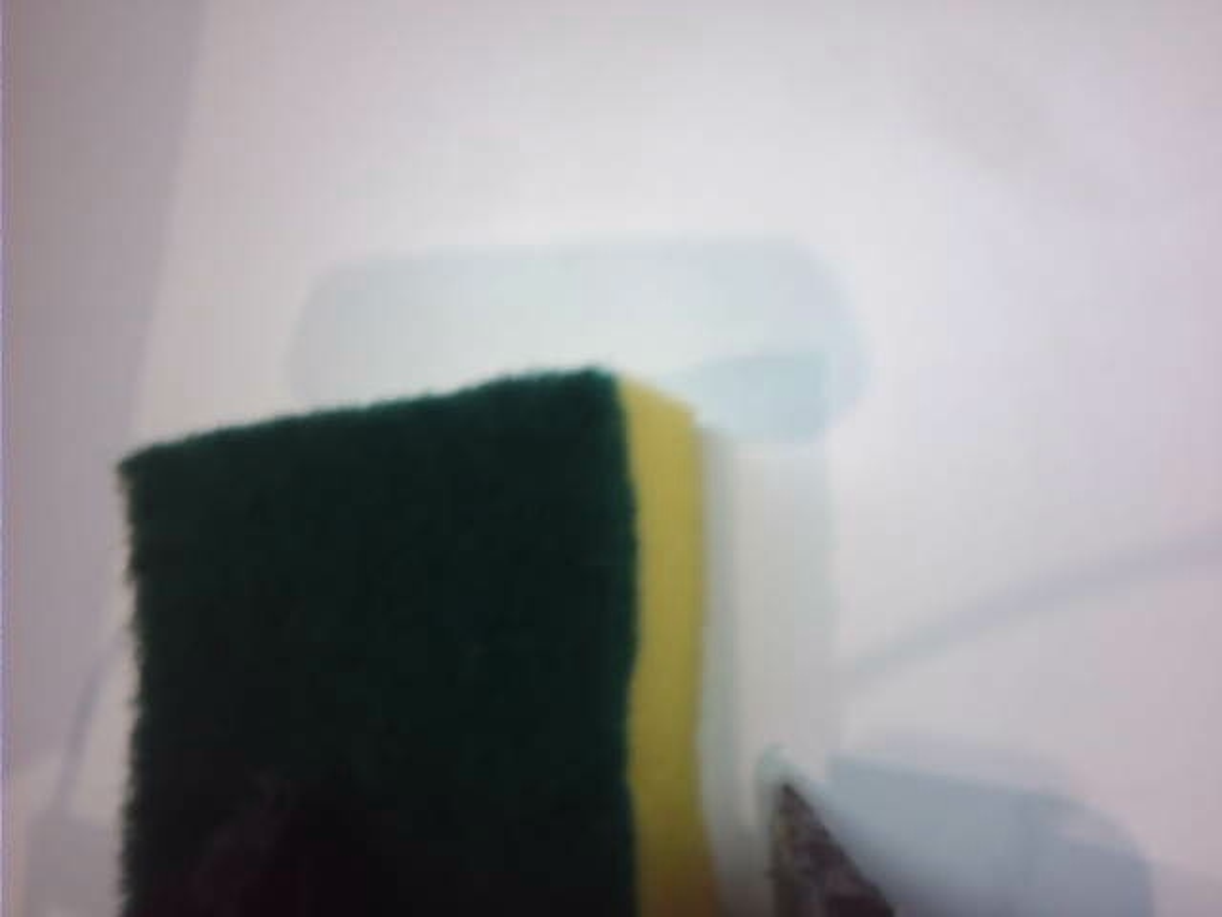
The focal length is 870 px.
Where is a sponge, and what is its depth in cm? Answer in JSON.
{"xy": [417, 616], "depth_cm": 9.4}
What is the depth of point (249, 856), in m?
0.082
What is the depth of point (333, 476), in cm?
10.2
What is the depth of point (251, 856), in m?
0.083
